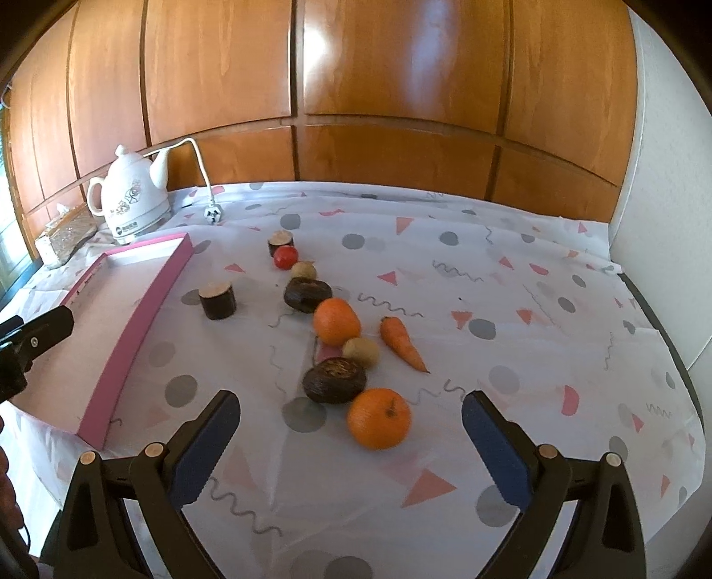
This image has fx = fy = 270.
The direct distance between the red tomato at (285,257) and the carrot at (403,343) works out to 16.9cm.
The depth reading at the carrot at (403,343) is 22.1cm.
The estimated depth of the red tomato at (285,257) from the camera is 30.5cm.
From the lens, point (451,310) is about 27.0cm away.
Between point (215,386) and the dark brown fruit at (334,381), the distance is 9.8cm.
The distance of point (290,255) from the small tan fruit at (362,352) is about 16.0cm.
